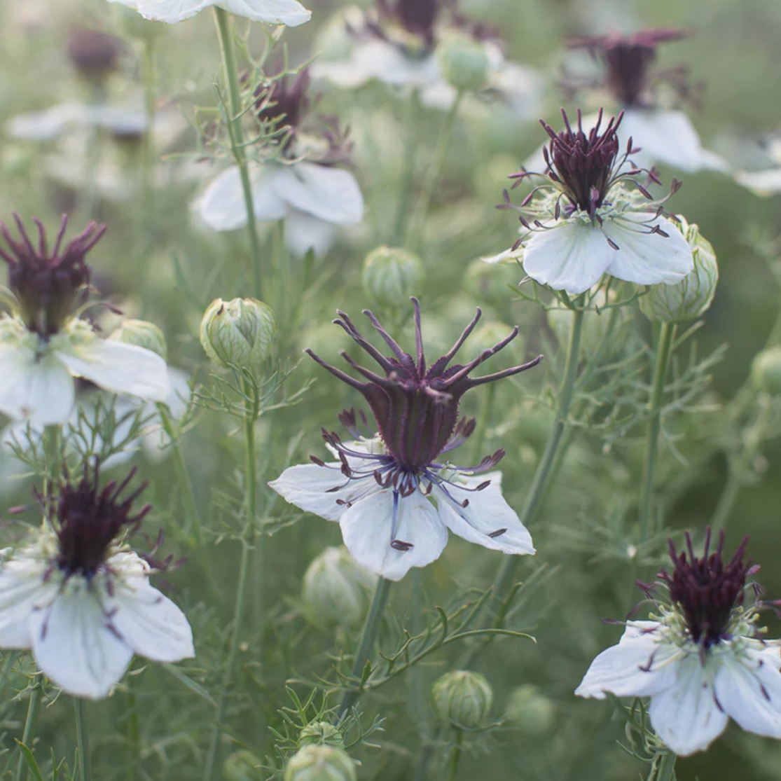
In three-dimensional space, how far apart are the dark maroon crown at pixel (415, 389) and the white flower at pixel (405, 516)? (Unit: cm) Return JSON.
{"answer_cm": 1.8}
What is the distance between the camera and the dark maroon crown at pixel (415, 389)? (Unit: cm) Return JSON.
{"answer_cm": 20.1}
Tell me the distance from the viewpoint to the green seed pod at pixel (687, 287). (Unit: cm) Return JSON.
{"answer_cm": 21.8}
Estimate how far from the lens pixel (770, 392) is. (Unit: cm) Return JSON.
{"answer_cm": 26.4}
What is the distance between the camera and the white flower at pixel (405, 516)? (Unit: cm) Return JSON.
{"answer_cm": 19.8}
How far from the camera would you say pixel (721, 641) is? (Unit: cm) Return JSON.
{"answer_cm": 19.5}
